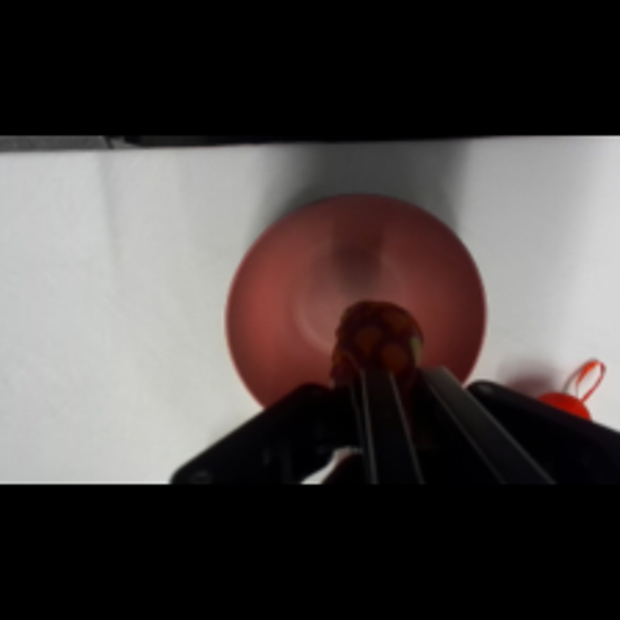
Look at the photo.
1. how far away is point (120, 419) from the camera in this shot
roughly 31.8 cm
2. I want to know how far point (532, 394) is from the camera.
roughly 29.8 cm
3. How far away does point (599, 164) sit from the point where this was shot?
roughly 24.8 cm
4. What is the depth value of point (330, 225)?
roughly 24.8 cm
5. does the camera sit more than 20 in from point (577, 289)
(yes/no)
no
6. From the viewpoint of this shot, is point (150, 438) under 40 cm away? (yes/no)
yes
